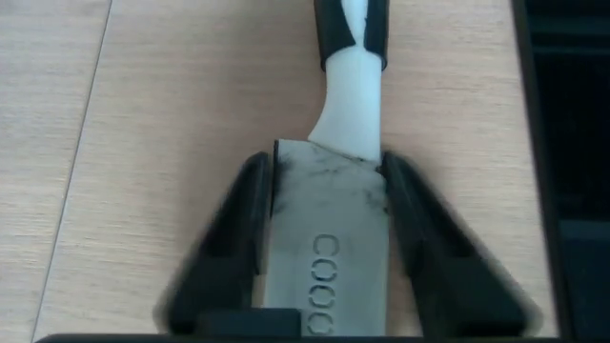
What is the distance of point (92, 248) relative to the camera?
140 millimetres

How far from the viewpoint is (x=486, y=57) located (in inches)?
5.78

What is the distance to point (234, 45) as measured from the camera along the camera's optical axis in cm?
15.7

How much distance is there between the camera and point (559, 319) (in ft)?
0.424

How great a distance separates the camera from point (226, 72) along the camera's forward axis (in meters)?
0.156

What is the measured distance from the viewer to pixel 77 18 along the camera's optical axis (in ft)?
0.530

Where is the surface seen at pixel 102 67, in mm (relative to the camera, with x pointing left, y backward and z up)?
(104, -159, 53)

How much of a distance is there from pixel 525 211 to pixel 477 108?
51mm

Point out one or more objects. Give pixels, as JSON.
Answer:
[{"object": "white knife", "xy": [328, 237]}]

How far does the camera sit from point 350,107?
0.122 m

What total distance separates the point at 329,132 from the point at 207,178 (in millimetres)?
63

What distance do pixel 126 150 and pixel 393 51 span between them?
13.8 centimetres

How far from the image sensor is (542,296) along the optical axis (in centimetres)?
13.1

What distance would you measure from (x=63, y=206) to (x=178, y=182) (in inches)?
2.17

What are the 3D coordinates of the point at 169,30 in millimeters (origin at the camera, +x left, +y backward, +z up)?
(70, -160, 72)
